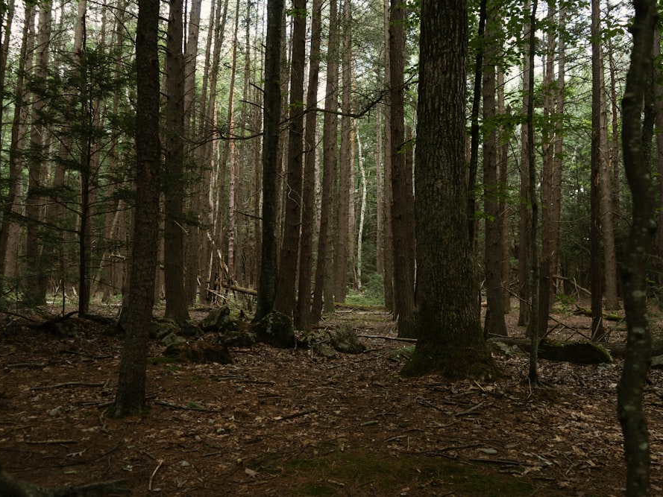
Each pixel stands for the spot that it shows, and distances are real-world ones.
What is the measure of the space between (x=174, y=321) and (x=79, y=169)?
345cm

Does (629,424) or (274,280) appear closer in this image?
(629,424)

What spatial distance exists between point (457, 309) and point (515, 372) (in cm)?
161

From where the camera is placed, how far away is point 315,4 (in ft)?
40.5

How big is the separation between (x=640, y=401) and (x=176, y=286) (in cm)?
898

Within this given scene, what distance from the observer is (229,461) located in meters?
3.89

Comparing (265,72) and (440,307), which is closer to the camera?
(440,307)

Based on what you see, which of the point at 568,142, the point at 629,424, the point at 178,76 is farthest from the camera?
the point at 568,142

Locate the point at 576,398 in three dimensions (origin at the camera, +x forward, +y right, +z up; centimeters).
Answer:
(555, 302, -185)

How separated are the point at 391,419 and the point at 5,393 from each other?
14.6ft

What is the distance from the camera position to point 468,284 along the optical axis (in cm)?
600

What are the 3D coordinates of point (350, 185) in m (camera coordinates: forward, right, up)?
(25.80, 1.08, 3.69)

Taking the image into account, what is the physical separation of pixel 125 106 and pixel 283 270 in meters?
4.64

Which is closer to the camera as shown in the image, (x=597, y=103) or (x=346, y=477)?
(x=346, y=477)

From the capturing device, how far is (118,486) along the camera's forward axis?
3.34 m

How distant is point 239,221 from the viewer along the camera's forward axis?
26643 millimetres

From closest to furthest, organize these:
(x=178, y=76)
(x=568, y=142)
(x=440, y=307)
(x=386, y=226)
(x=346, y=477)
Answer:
1. (x=346, y=477)
2. (x=440, y=307)
3. (x=178, y=76)
4. (x=386, y=226)
5. (x=568, y=142)

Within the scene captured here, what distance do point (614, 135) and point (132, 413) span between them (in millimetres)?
23564

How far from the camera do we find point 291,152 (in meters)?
10.0

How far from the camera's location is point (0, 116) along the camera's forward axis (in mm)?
2739

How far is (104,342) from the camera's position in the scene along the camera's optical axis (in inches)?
302

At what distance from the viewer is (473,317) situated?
5939 mm

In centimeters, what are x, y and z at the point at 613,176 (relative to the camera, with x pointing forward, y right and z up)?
(2092, 1308, 332)
